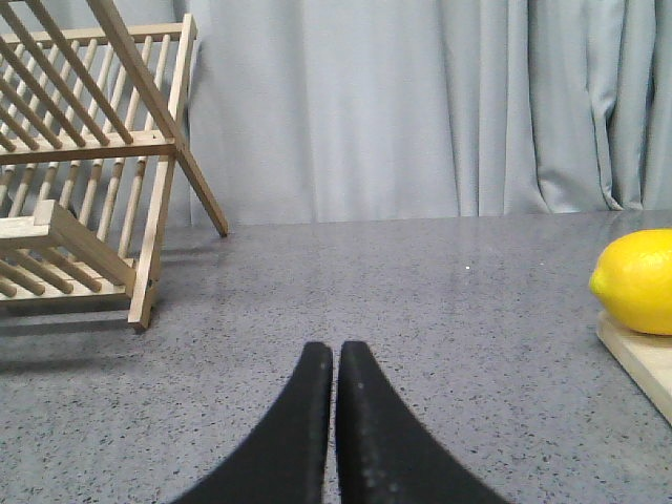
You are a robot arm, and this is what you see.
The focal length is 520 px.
Suppose the slatted wooden rack at pixel x=89, y=123 doesn't move. Would the yellow lemon at pixel x=631, y=280 have to travel farther from the camera or closer to the camera to reach it?
(A) farther (B) closer
A
To place the yellow lemon at pixel x=631, y=280 at the slatted wooden rack at pixel x=89, y=123, which direction across the image would it travel, left or right?
(A) right (B) left
B
To get the slatted wooden rack at pixel x=89, y=123 onto the yellow lemon at pixel x=631, y=280, is the required image direction down or up?
(A) down (B) up
A
